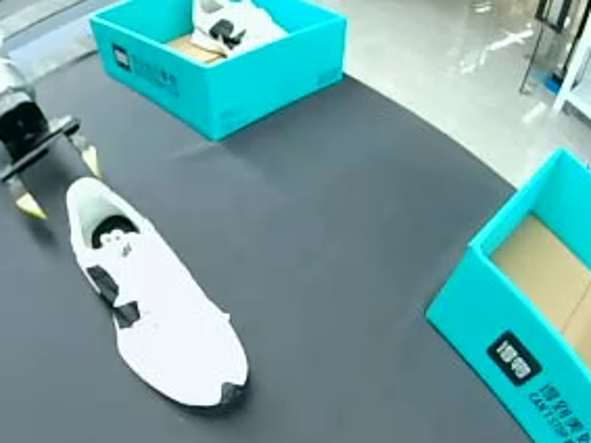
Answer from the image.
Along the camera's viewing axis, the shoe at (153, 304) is 42 centimeters out.
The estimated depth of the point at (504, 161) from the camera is 198 centimeters.
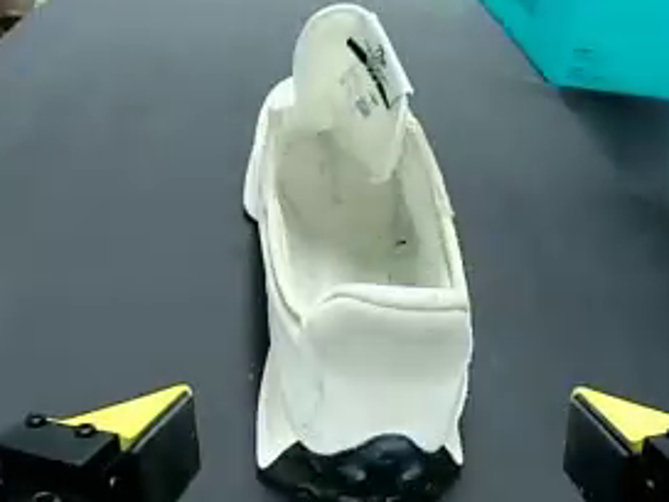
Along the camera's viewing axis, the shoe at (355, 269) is 25 centimeters out.
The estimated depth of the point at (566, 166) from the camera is 38 centimeters.
